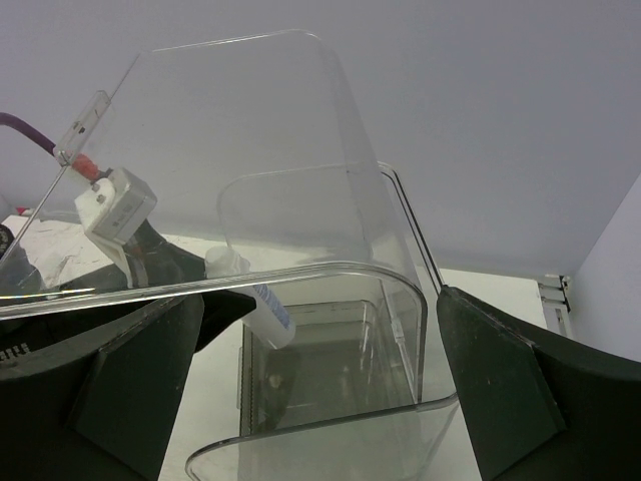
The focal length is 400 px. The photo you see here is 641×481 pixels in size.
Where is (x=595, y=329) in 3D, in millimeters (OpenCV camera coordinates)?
(416, 135, 583)

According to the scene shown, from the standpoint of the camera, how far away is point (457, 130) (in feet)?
1.762

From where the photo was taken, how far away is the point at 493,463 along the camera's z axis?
0.331 ft

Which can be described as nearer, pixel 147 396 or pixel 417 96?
pixel 147 396

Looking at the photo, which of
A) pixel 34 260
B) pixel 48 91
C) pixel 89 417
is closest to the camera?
pixel 89 417

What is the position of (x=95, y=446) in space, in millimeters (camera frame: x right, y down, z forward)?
(-46, 43, 81)

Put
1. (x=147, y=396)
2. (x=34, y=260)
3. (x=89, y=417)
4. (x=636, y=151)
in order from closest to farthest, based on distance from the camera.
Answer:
(x=89, y=417) → (x=147, y=396) → (x=34, y=260) → (x=636, y=151)

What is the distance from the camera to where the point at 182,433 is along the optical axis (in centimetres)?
52.3

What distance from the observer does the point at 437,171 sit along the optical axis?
1.928ft

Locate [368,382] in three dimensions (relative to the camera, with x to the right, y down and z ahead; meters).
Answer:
(0.067, 0.189, 0.518)

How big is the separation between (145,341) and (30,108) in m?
0.766

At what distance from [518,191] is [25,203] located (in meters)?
1.003

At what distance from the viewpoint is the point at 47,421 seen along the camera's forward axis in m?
0.067

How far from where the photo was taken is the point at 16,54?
60.2 cm

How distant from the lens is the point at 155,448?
110 mm

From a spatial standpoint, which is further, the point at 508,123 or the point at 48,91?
the point at 48,91

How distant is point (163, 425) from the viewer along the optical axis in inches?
4.52

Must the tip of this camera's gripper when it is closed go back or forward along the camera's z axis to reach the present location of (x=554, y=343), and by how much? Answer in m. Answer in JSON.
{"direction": "back", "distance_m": 0.062}

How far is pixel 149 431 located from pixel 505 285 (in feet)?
2.193

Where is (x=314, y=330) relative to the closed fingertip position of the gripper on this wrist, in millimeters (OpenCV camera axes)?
(-3, 102, 381)

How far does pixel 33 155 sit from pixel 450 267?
830 millimetres

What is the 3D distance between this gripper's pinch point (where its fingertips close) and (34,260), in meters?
0.209

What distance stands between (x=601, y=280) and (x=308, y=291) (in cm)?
44.5

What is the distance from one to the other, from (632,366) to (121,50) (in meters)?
0.662

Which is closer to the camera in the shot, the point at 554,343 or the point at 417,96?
the point at 554,343

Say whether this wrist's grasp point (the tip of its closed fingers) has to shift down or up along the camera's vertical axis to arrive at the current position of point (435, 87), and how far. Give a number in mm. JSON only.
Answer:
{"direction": "up", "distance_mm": 214}

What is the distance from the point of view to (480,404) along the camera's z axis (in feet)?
0.358
